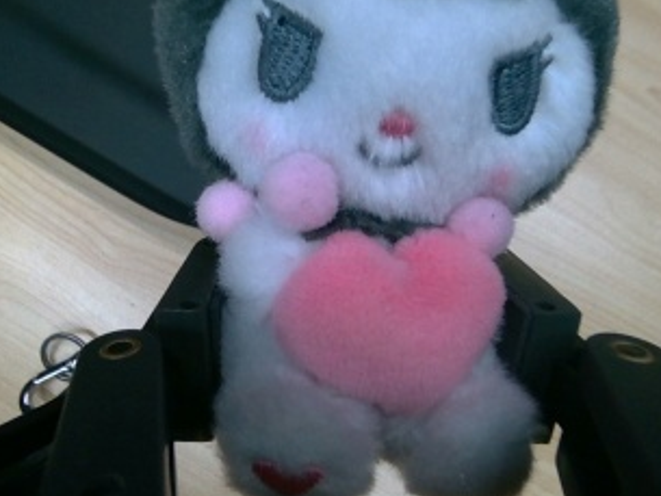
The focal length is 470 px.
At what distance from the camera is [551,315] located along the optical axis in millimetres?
74

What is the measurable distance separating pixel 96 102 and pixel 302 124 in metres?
0.241

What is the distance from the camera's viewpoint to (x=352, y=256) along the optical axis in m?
0.065

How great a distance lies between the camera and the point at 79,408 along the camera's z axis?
0.180 feet

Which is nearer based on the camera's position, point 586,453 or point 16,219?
point 586,453

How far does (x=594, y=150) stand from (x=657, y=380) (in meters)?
0.239

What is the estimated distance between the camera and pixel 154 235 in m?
0.258

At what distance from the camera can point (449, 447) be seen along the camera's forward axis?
0.068 meters

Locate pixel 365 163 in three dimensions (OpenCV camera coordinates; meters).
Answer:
(0.005, -0.012, 0.065)

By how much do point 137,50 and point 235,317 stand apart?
0.239m

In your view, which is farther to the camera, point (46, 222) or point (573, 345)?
point (46, 222)

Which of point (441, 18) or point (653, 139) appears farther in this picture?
point (653, 139)

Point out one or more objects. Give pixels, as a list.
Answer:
- toy (380, 260)

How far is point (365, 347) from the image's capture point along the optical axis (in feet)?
0.207

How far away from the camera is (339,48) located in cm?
6.0

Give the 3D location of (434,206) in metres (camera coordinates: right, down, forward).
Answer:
(0.015, -0.006, 0.069)

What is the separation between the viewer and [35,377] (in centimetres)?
24.2
